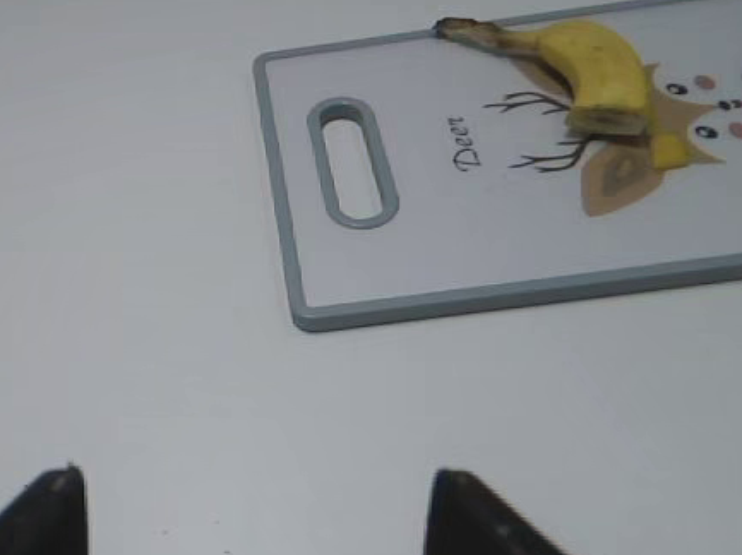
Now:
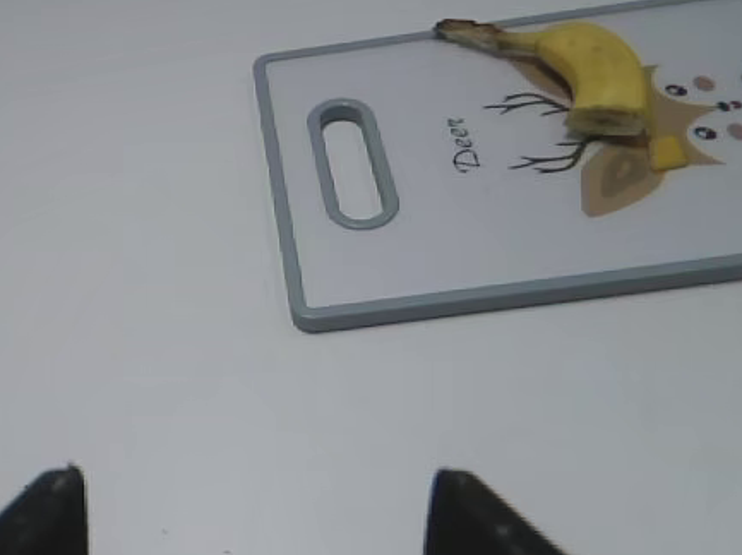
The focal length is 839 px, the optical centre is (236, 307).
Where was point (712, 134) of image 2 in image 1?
[713, 133]
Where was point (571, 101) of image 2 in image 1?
[572, 100]
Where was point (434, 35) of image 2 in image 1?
[434, 33]
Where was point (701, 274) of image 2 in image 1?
[702, 274]
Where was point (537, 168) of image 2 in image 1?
[537, 167]
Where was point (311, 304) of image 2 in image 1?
[310, 303]
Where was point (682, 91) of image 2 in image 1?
[683, 90]
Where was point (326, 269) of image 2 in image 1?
[325, 269]
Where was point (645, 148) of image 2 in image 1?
[646, 147]
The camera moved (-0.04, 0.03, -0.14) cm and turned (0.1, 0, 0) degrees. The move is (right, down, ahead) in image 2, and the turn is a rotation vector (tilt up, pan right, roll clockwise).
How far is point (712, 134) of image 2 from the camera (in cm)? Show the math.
In image 1: (713, 133)
Lens distortion: small
Corrected for the turn = (713, 133) rotated by (-0.1, 0, 0) degrees = (713, 135)
Disparity in x = 713 − 712 = 1 px, too small to triangulate
Depth ≈ 47.5 cm
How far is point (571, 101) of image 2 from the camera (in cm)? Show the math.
In image 1: (572, 100)
Lens distortion: small
Corrected for the turn = (572, 100) rotated by (-0.1, 0, 0) degrees = (572, 102)
Disparity in x = 572 − 571 = 1 px, too small to triangulate
Depth ≈ 50.7 cm
